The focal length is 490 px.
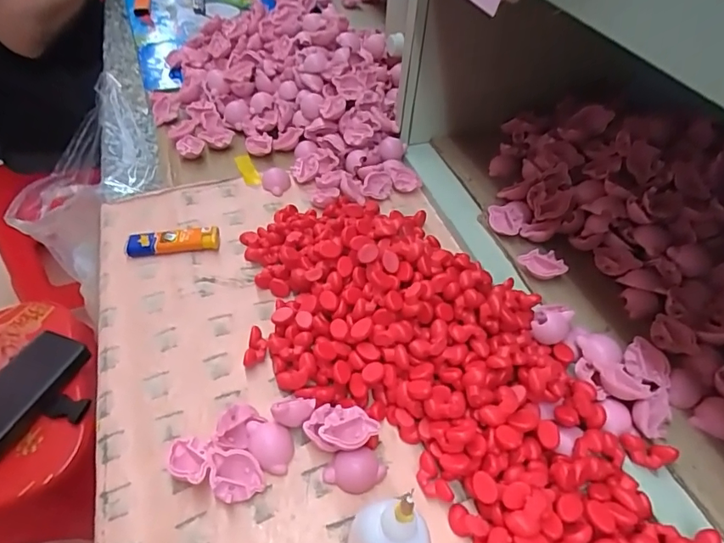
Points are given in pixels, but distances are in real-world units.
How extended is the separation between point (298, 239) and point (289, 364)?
0.115 metres

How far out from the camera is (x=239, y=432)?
1.031 ft

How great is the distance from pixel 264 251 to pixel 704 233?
0.376m

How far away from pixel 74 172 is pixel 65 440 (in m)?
0.459

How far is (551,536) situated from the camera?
0.877 feet

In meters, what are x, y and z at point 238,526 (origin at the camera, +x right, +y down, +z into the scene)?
(-0.072, 0.149, 0.286)

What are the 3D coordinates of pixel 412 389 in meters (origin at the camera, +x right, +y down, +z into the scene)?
(0.033, 0.076, 0.316)

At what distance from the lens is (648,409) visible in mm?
323

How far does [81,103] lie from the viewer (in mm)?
948

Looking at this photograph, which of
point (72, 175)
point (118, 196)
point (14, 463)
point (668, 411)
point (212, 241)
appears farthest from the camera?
point (72, 175)

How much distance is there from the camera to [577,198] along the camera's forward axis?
450mm

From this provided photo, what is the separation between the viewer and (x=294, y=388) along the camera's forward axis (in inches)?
13.36

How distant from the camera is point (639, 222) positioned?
0.423 metres

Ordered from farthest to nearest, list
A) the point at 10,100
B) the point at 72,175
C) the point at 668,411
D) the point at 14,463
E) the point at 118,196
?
1. the point at 10,100
2. the point at 72,175
3. the point at 14,463
4. the point at 118,196
5. the point at 668,411

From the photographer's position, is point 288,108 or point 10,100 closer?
point 288,108

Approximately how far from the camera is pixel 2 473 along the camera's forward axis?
54.3cm

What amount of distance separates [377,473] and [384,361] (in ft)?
0.239

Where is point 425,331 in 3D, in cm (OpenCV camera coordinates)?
(4.5, 4.3, 35.0)

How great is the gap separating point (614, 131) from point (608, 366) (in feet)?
0.827

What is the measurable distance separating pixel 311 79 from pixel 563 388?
0.432m

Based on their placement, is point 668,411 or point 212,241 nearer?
point 668,411

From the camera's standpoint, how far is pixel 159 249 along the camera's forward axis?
433 millimetres

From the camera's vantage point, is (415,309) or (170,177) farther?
(170,177)
